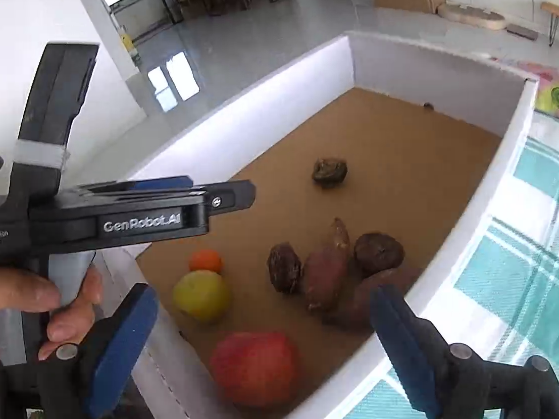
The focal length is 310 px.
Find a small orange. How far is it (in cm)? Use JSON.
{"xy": [205, 261], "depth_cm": 30.0}
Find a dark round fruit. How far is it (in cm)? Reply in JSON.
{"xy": [285, 268], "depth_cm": 26.6}
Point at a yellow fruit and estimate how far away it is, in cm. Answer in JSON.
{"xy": [202, 294], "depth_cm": 25.8}
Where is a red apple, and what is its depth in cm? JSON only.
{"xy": [256, 367], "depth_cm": 19.0}
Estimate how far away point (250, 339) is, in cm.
20.5
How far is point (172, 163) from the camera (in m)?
0.345
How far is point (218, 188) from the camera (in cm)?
16.9
